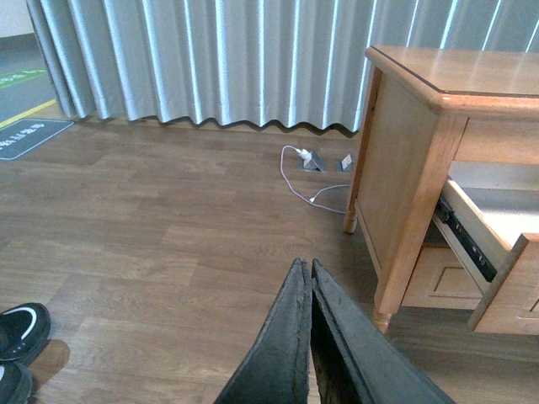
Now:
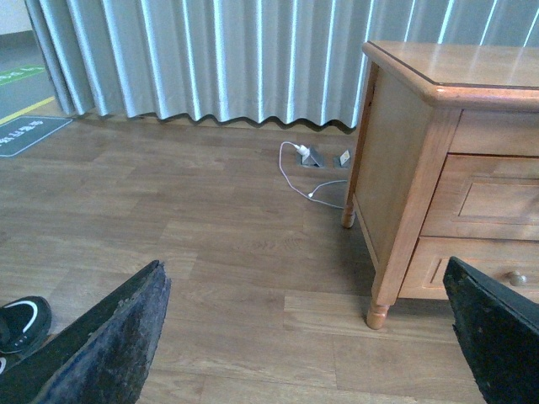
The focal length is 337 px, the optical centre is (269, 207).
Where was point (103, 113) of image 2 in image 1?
[104, 116]
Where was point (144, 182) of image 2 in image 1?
[145, 186]
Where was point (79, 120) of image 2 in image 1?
[80, 123]
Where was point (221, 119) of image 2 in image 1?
[223, 122]
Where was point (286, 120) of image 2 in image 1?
[288, 124]
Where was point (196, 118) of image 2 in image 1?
[198, 121]
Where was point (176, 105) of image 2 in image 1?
[177, 108]
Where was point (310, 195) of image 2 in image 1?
[311, 200]
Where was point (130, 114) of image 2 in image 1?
[131, 117]
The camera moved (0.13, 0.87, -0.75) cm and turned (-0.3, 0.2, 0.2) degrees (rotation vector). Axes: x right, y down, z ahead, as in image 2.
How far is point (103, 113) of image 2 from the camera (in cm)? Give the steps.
Same point in image 1: (104, 116)
Lens distortion: small
With the camera's turn undone = (104, 116) rotated by (0.3, -0.2, -0.2) degrees = (102, 115)
Shift in y = 115 - 113 = 2 px, too small to triangulate
Depth by eye ≈ 172.7 cm
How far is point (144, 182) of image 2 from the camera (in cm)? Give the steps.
Same point in image 1: (145, 186)
Lens distortion: small
With the camera's turn undone = (145, 186) rotated by (0.3, -0.2, -0.2) degrees = (144, 185)
Shift in y = 185 - 182 = 3 px, too small to triangulate
Depth by eye ≈ 123.8 cm
